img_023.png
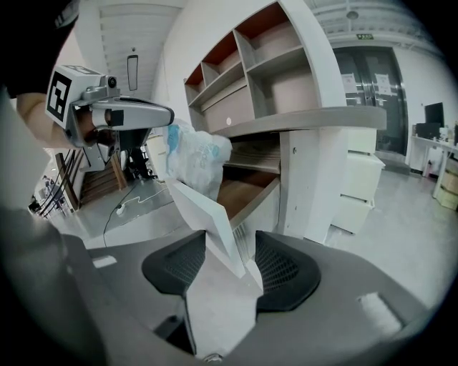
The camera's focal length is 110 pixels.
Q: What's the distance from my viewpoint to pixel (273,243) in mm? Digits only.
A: 79
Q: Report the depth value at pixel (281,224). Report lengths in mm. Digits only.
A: 162
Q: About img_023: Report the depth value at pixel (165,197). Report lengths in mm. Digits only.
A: 1022
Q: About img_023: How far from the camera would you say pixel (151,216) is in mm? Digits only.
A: 737
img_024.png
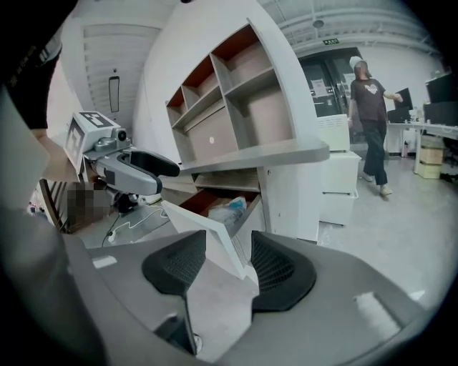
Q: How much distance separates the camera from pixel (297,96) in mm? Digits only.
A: 343
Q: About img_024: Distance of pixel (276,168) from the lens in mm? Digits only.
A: 204
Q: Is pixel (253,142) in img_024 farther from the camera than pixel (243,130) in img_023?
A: yep
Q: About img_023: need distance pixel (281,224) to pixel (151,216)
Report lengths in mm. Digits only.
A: 942
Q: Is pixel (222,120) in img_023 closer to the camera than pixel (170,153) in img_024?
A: yep
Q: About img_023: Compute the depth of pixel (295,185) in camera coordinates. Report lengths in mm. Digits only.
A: 149
